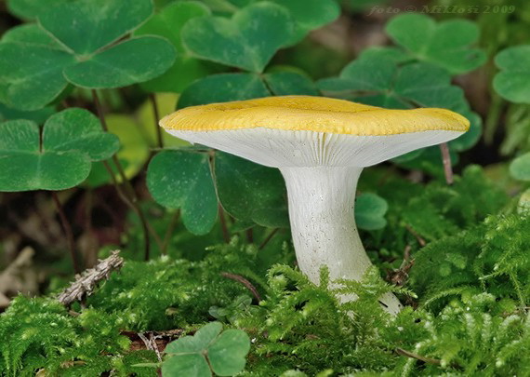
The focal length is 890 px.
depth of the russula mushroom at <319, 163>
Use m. About 0.165 m
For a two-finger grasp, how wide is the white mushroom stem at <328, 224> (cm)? About 1.2 cm
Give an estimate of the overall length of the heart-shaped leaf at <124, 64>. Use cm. About 2.3 cm
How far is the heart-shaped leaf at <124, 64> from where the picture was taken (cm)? About 18.9 cm
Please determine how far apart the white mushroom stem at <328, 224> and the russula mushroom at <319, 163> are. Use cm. About 1.4 cm
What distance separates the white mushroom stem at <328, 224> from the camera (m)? About 0.172 m
